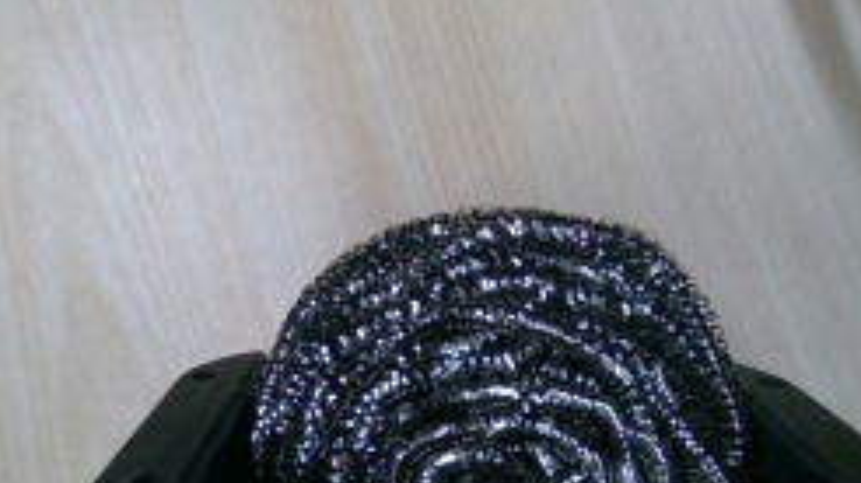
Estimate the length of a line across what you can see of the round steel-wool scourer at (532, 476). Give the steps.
Actual size ≈ 5.1 cm
Endpoints: (260, 476), (740, 476)
Apparent size = 740 - 260 = 480 px
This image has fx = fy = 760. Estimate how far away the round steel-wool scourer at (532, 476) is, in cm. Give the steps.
Distance from the camera = focal length · actual size / apparent size = 760 · 5.1 / 480 = 8.1 cm
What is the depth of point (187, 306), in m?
0.15
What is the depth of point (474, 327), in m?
0.08
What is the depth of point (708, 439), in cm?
7.9
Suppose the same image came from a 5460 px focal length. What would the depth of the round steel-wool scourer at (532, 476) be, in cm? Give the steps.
Distance from the camera = focal length · actual size / apparent size = 5460 · 5.1 / 480 = 58.0 cm
